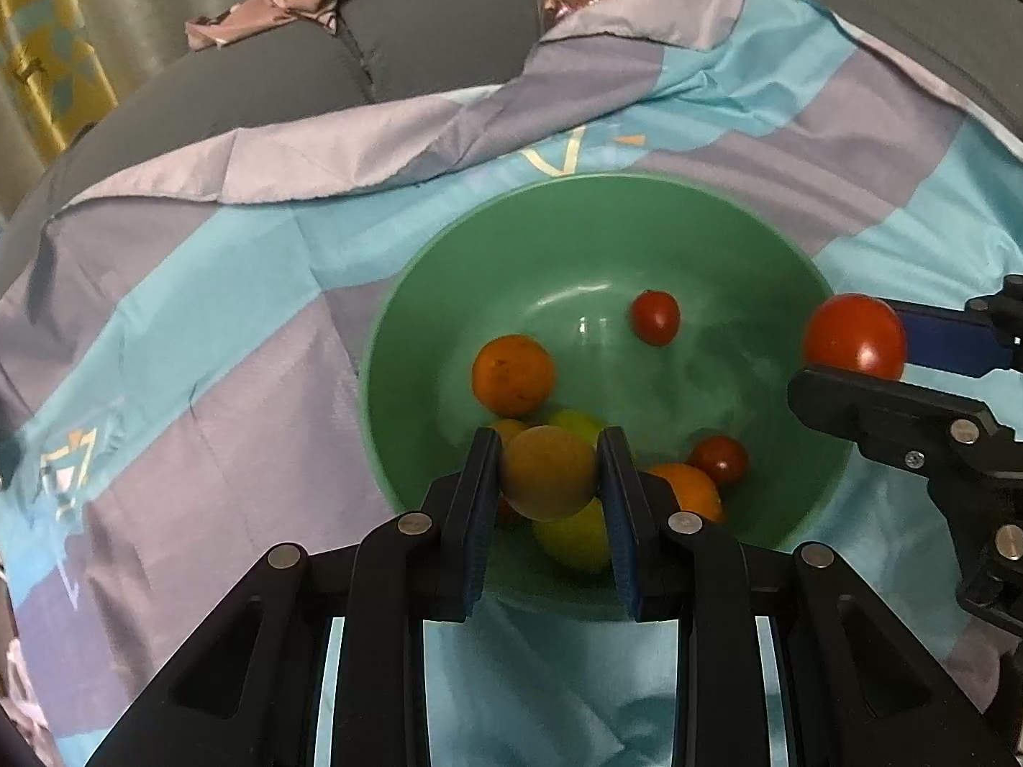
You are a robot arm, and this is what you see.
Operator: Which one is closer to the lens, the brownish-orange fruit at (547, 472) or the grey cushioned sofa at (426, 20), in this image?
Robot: brownish-orange fruit
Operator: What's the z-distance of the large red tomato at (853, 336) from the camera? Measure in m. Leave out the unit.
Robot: 0.090
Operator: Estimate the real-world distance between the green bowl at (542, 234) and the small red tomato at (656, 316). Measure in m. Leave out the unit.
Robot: 0.076
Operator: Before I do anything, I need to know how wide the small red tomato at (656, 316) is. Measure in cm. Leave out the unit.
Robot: 2.9
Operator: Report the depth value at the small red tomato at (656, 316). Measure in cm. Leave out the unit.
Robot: 23.5
